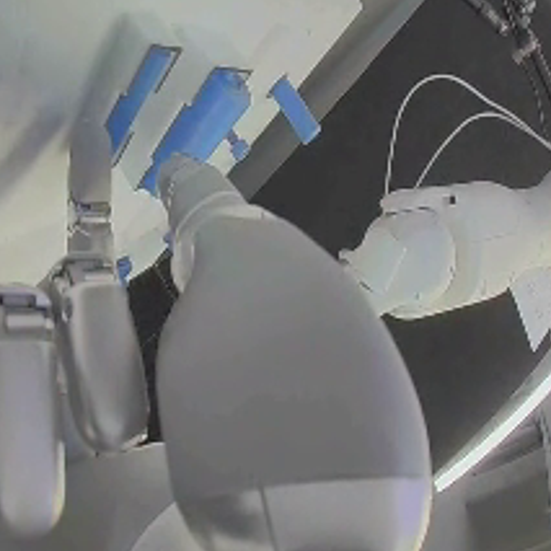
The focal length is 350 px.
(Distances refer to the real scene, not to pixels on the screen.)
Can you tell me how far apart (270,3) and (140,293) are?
0.934 meters

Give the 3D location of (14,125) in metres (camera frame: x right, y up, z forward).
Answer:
(-0.080, 0.039, 0.084)

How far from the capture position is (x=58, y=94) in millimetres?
91

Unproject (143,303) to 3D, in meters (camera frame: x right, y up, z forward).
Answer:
(-0.385, -0.071, 0.978)

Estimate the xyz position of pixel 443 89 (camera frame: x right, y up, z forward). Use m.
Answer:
(0.332, 0.262, 0.609)

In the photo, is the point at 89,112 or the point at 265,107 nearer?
the point at 89,112

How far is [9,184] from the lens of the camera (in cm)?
10.1

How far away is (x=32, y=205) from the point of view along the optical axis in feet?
0.403

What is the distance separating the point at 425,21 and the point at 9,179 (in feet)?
2.300

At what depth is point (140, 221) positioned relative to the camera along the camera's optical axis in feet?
0.831

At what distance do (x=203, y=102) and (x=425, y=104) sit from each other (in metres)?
0.622

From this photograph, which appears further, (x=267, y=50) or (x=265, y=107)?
(x=265, y=107)

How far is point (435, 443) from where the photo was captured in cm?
109.9

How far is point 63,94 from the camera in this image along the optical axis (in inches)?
3.65

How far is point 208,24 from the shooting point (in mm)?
127

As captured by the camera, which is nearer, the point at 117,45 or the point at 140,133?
the point at 117,45

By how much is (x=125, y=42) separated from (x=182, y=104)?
36mm

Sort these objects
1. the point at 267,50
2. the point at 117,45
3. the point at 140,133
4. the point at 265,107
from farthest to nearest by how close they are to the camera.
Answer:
the point at 265,107
the point at 267,50
the point at 140,133
the point at 117,45

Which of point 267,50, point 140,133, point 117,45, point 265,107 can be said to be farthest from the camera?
point 265,107

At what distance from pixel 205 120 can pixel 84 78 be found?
4.9cm

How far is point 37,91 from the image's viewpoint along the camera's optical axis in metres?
0.083

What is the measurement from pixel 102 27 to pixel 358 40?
1.168ft

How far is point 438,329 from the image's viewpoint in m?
1.030
